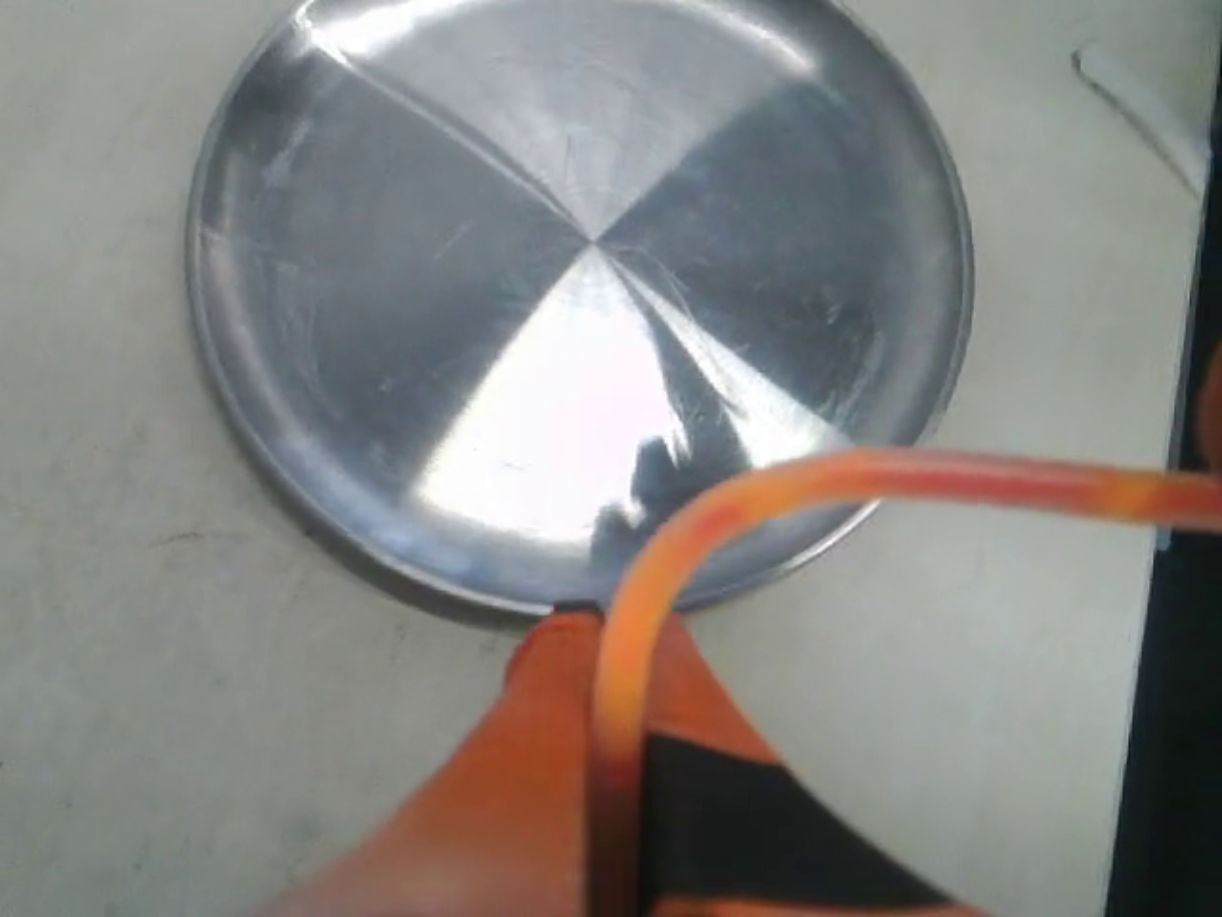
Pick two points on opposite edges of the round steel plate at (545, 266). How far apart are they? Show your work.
Actual span ≈ 25.0 cm
Edge pixels: (193, 305), (969, 305)
Apparent span = 969 - 193 = 776 px
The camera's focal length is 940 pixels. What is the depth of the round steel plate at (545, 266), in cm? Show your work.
Depth = focal length · actual span / apparent span = 940 · 25.0 / 776 = 30.3 cm
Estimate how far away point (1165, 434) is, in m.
0.323
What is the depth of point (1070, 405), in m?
0.323
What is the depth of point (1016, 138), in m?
0.352
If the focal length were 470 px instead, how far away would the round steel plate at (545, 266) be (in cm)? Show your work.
Depth = focal length · actual span / apparent span = 470 · 25.0 / 776 = 15.1 cm
